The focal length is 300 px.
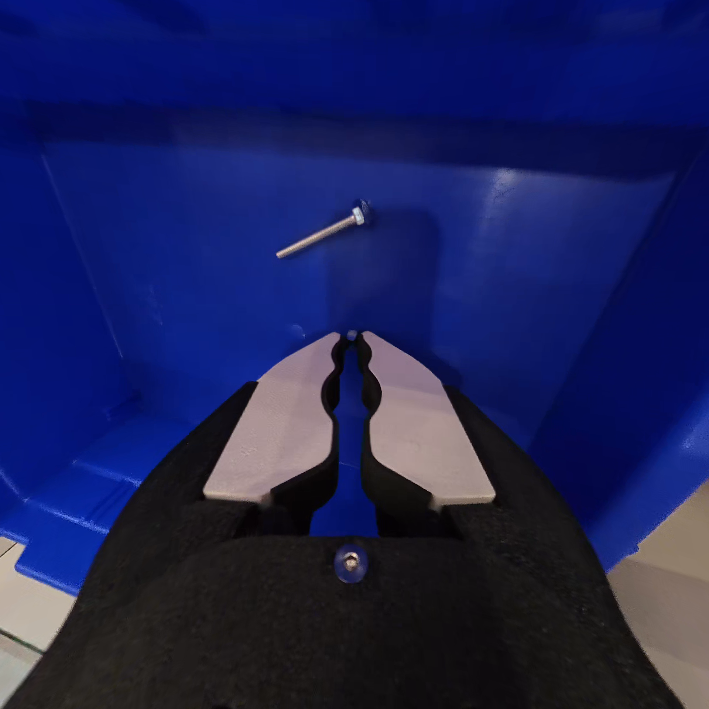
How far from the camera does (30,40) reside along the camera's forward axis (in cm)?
7.6

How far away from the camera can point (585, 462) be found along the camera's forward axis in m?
0.116

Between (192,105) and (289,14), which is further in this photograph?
(192,105)

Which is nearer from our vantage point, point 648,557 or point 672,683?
point 648,557

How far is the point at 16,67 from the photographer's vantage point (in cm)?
9.5

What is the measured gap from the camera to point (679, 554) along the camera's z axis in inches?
6.52

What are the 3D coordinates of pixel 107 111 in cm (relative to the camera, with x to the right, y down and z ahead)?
(-10.5, -10.3, 12.6)

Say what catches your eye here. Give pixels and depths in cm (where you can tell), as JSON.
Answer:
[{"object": "long thin silver bolt", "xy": [324, 232], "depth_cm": 12.2}, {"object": "blue bin", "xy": [575, 268], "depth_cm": 11.1}, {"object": "small nut", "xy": [351, 334]}]

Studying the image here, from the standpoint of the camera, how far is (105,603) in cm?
4.7

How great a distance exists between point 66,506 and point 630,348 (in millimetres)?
280

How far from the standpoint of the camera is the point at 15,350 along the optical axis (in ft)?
0.497

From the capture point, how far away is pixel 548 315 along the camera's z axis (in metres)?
0.121

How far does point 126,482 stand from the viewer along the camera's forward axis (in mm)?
181

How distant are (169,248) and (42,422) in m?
0.125

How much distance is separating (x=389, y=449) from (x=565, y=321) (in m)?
0.097

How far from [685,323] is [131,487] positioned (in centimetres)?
26.2

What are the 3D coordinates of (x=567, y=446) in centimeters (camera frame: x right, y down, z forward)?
(9.2, 4.0, 12.8)

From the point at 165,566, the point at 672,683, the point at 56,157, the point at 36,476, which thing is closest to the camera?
the point at 165,566
